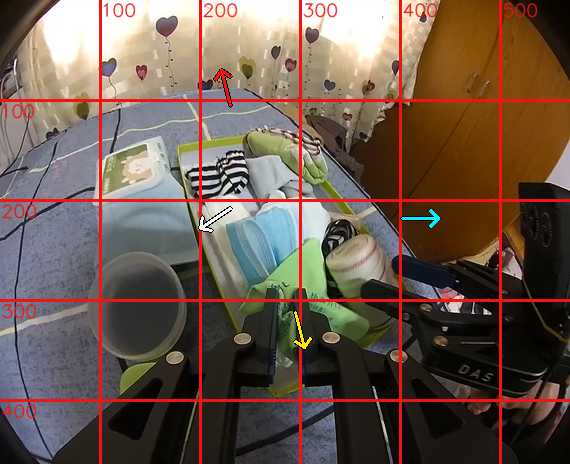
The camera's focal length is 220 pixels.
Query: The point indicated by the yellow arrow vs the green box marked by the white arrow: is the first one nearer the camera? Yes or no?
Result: yes
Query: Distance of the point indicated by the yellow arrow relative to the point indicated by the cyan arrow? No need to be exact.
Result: 97 centimeters
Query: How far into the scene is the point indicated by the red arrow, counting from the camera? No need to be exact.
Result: 47 centimeters
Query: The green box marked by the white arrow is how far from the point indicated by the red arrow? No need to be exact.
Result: 56 centimeters
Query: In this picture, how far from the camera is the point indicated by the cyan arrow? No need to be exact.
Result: 77 centimeters
